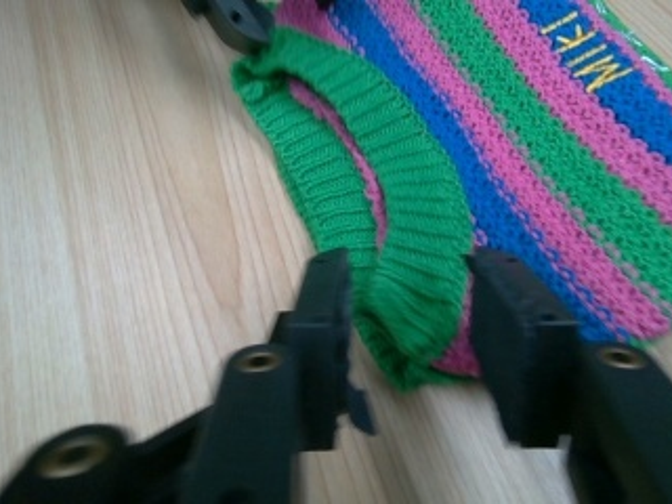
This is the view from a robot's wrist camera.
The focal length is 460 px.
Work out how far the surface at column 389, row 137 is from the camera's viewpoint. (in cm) 13.4 centimetres or so.
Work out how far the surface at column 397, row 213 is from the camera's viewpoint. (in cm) 10.8 centimetres or so.
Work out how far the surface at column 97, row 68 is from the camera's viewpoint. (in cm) 17.0 centimetres or so.
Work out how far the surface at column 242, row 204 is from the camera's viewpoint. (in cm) 14.5 centimetres or so.
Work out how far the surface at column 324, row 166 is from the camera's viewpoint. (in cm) 14.4 centimetres or so.
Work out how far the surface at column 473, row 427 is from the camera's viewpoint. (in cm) 11.4 centimetres or so.
